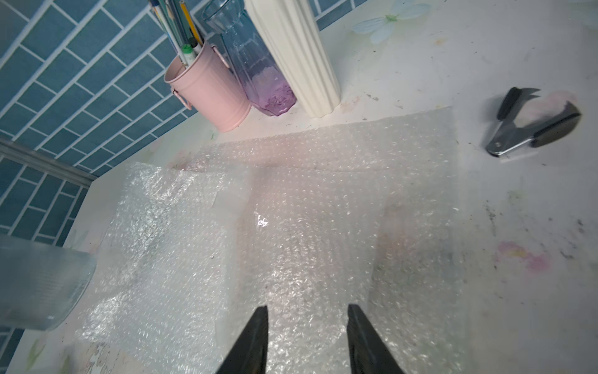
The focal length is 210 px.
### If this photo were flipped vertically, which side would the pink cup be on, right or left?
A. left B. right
A. left

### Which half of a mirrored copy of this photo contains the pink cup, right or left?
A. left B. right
B. right

